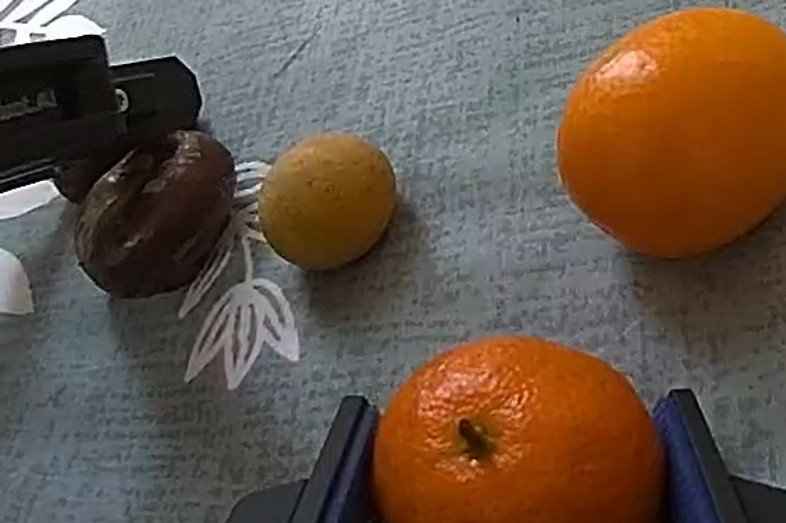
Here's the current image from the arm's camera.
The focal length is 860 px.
If you nudge a selection box from the similar small fruit seen at x=326, y=195 to the orange seen at x=519, y=459 on this image using arrow keys, do you press left or right? Format: JSON
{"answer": "right"}
To narrow the gap between the similar small fruit seen at x=326, y=195 and the orange seen at x=519, y=459 by nudging only the orange seen at x=519, y=459, which side of the orange seen at x=519, y=459 do you touch, right or left, in the camera's view? Format: JSON
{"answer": "right"}
